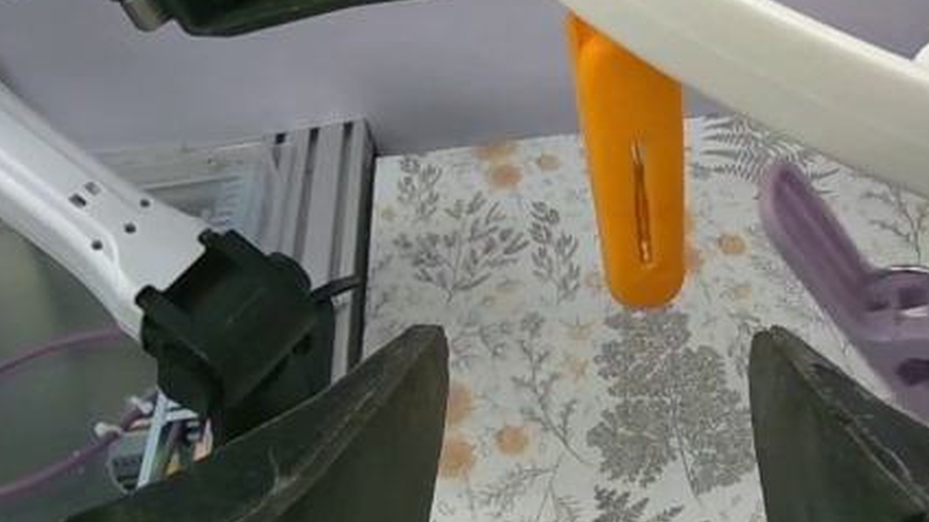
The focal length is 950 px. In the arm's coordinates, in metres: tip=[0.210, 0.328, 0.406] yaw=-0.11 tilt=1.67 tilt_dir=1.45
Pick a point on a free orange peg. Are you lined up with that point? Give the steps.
Free orange peg: at (636, 130)
Going straight down, the gripper lands: below the image
Offset right in the image ≈ 0.007 m
Offset up in the image ≈ 0.017 m
Image right, in the arm's axes = (cos(yaw), sin(yaw)) = (cos(-0.11), sin(-0.11)) = (0.994, -0.110)
Image up, in the arm's axes = (-sin(yaw), cos(yaw)) = (0.110, 0.994)
Move = offset right * image right + offset up * image up = 0.007 * (0.994, -0.110) + 0.017 * (0.110, 0.994) = (0.009, 0.016) m
Target = tip + move = (0.210, 0.328) + (0.009, 0.016) = (0.219, 0.344) m
Length of the move = sqrt(0.009^2 + 0.016^2) = 0.018 m
Lined up (within 0.02 m)? 0.018 < 0.02, so yes
